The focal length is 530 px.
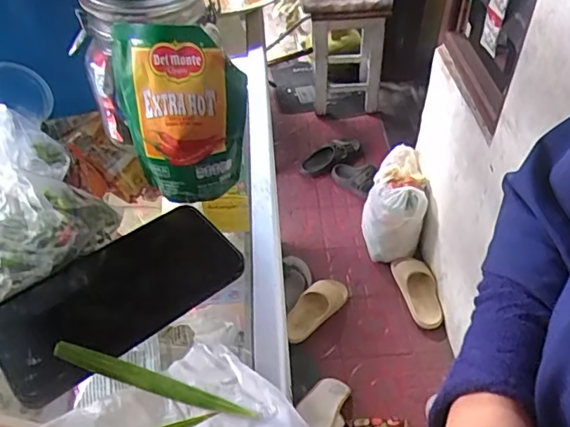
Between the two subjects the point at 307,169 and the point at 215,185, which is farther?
the point at 307,169

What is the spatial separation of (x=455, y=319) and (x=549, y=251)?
3.625 ft

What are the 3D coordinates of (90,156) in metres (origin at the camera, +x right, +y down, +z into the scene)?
(-0.268, -0.079, 0.737)

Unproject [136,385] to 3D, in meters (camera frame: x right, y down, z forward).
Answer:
(-0.092, 0.106, 0.329)

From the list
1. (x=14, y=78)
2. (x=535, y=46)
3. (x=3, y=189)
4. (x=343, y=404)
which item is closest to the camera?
(x=3, y=189)

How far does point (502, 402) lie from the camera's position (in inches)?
10.27

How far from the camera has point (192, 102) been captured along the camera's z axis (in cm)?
39.9

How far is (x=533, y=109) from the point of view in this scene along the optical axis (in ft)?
3.02

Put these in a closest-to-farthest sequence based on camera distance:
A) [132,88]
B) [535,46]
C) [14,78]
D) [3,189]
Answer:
[3,189], [132,88], [14,78], [535,46]

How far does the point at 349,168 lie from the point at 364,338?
661 millimetres

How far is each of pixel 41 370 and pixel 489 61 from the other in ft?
3.80

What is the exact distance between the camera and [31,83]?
51.2 cm

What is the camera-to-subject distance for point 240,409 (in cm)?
31.2

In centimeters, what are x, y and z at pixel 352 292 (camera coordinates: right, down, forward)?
(19.7, 23.3, 156.3)

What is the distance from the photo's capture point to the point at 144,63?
39.1 centimetres

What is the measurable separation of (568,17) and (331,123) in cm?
127.7

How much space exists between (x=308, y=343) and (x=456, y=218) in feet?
1.68

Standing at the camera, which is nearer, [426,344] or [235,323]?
[235,323]

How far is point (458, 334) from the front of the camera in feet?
4.48

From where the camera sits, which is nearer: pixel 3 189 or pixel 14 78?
pixel 3 189

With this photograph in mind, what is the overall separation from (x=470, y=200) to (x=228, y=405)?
1069mm

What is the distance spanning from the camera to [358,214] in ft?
6.00

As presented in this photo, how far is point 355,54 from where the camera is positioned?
2.31 meters
